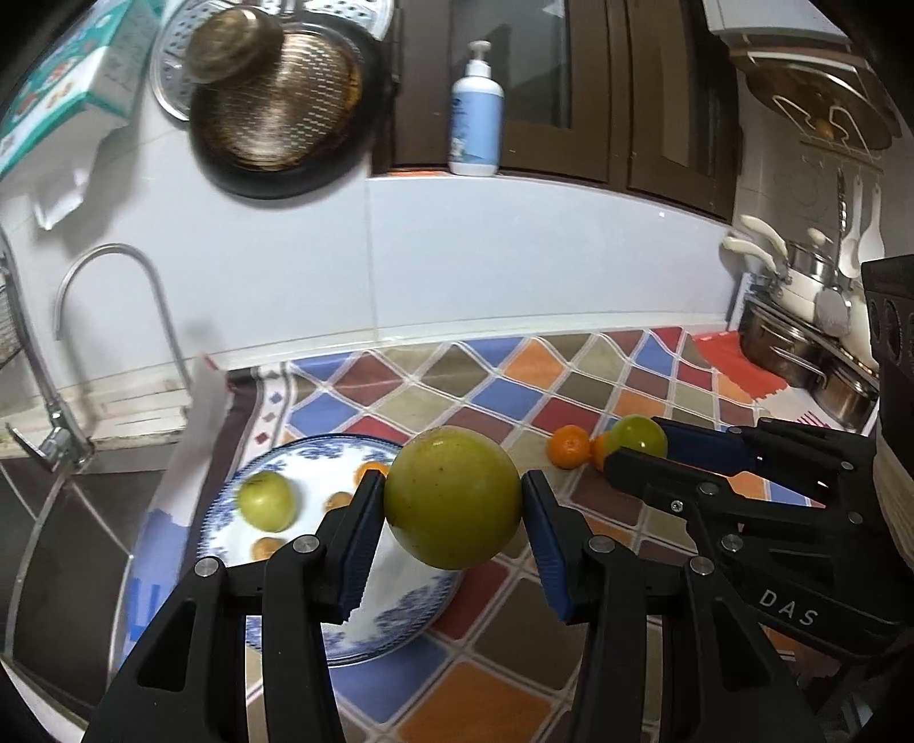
Question: To guide a person at the camera from the large yellow-green fruit at pixel <452, 498> to the green fruit at pixel <266, 500>, do I say go left or right?
Answer: Left.

Question: If this image were shown on a transparent display and viewed from its front, is the green fruit at pixel <266, 500> to the left or right of the large yellow-green fruit at pixel <452, 498>?
Answer: Left.

Question: Measuring x from the photo's centre, increasing to the left, is the blue-and-white plate at pixel <275, 532>'s horizontal error positive or negative?
Answer: Positive.

